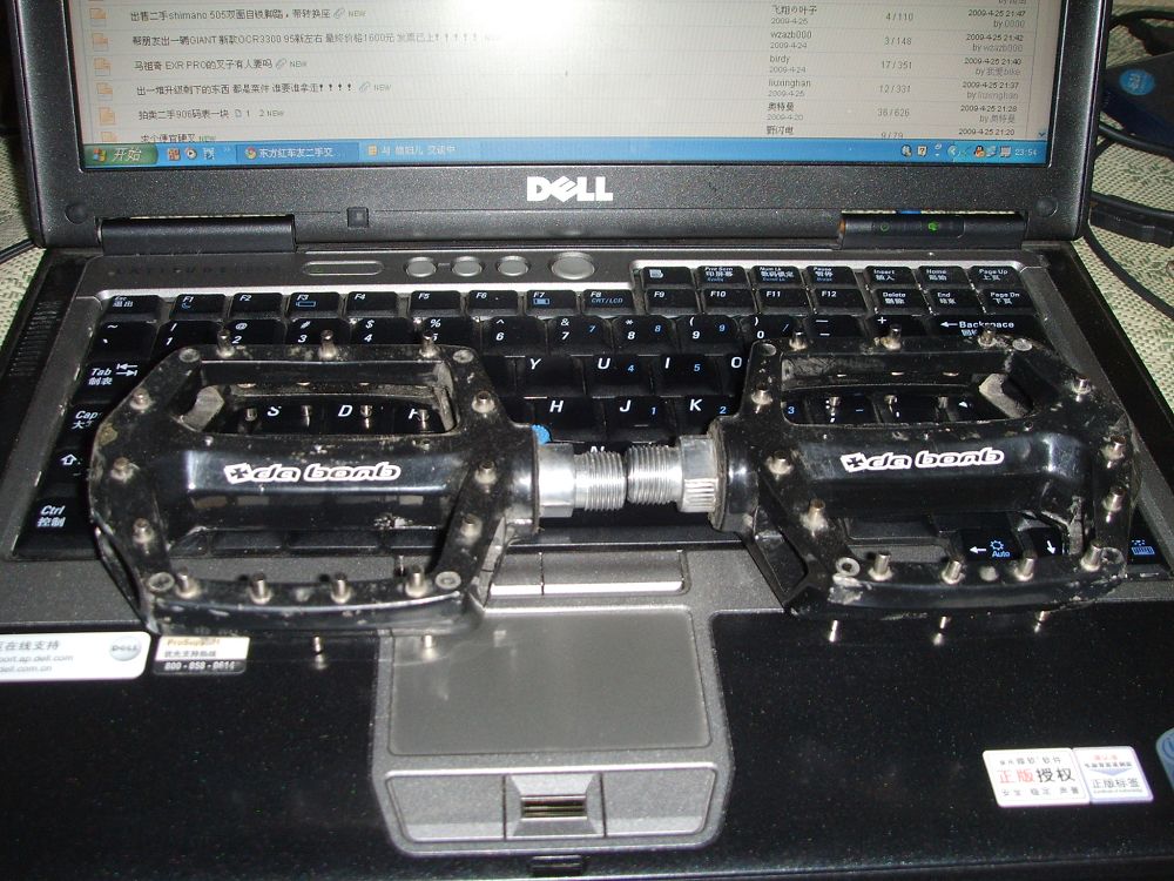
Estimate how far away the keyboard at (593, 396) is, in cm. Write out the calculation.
Opposite edges: (43, 468), (1022, 273)
Actual span ≈ 27.6 cm
Span in the image = sqrt((1022 - 43)^2 + (468 - 273)^2) = 998 px
Focal length ≈ 1320 px
Depth = focal length * actual span / span in the image = 1320 * 27.6 / 998 = 36.5 cm
